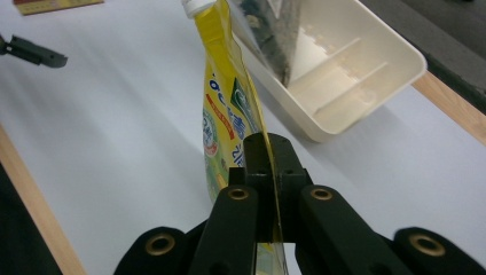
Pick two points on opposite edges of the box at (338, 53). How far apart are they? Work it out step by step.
True size ≈ 15.9 cm
Opposite edges: (276, 100), (382, 22)
Size in the image = √((382 - 276)² + (100 - 22)²) = 132 px
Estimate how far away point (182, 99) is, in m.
0.349
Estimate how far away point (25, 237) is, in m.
0.274
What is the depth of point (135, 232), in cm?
28.0
